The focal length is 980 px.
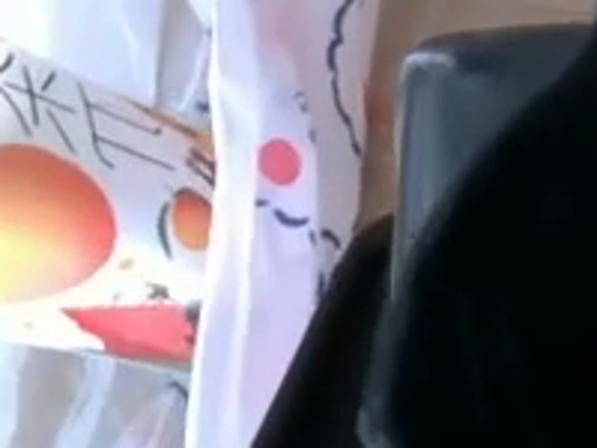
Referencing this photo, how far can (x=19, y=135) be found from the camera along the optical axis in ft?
0.765

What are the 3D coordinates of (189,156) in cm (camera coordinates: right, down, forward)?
(-2.6, -1.7, 26.4)

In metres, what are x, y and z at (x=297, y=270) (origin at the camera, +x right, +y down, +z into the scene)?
(0.001, 0.012, 0.257)

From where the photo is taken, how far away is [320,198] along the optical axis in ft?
0.876

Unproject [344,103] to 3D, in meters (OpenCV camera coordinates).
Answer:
(0.014, -0.034, 0.280)

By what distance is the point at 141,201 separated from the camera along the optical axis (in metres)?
0.251

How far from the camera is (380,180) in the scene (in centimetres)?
28.3

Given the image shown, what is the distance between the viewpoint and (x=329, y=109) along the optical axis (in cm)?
27.5

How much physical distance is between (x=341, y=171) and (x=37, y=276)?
0.084 meters

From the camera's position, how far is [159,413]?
296 millimetres

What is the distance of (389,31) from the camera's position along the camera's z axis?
29.7 cm

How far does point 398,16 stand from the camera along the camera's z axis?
0.971 feet

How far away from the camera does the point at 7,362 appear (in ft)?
1.122
